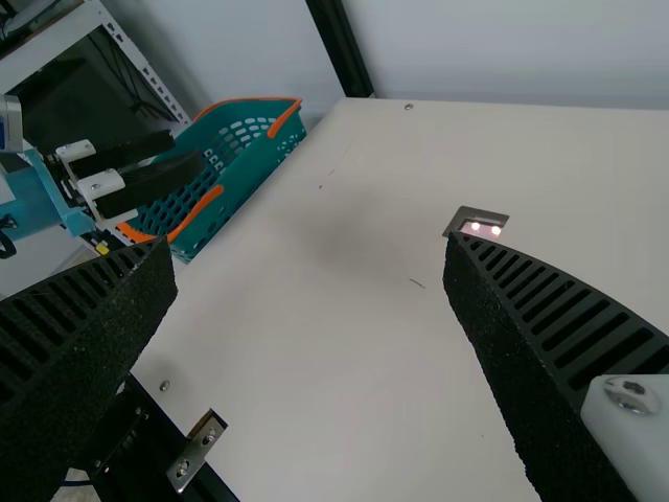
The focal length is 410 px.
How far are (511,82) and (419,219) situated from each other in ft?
0.920

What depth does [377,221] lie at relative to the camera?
0.551 m

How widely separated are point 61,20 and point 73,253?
1.692 m

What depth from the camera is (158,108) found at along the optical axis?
4.141ft

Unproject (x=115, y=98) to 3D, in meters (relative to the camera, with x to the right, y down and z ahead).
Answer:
(-0.622, -0.430, 1.149)

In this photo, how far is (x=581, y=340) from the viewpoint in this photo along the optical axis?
0.068 meters

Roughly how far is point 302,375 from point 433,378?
14.3 cm

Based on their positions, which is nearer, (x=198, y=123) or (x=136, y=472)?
(x=136, y=472)

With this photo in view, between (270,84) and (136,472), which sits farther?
(270,84)

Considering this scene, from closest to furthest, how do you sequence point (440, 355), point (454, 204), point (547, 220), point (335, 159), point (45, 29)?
point (440, 355)
point (547, 220)
point (454, 204)
point (335, 159)
point (45, 29)

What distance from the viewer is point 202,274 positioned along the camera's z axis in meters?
0.635

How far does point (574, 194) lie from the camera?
0.450 metres

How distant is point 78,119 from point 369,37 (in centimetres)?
84.6

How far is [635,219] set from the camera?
1.322 feet

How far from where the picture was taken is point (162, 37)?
1.148m

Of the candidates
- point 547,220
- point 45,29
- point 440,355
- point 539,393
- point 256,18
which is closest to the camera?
point 539,393

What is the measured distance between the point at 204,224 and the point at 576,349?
25.98 inches

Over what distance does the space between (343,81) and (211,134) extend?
319 mm

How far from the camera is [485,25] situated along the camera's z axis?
0.572m

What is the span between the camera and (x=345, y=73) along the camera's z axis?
2.493 ft

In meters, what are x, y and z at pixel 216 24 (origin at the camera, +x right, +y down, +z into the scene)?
(-0.276, -0.526, 0.947)

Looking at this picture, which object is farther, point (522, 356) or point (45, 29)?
point (45, 29)

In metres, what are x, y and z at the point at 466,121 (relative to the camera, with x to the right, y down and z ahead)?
(0.194, -0.191, 0.604)
